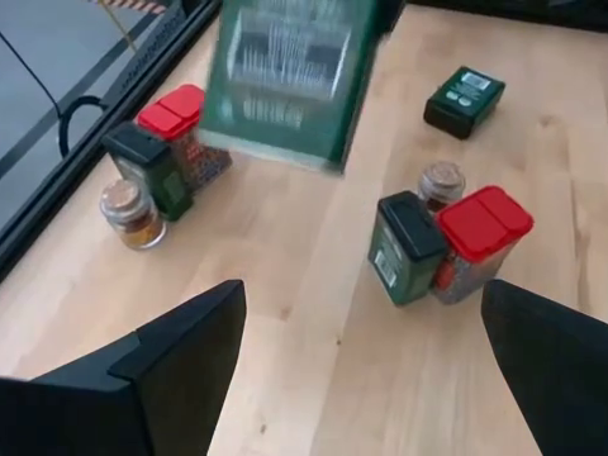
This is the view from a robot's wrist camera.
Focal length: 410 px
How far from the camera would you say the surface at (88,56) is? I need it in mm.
Roughly 2040 mm

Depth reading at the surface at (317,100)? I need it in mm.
Roughly 152 mm

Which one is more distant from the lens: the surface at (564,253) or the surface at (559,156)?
The surface at (559,156)

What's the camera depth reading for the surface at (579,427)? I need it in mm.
Roughly 69 mm

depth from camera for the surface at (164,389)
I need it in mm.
Roughly 65 mm

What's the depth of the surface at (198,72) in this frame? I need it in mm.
Roughly 536 mm

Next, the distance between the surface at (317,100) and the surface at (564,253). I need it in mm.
Roughly 325 mm

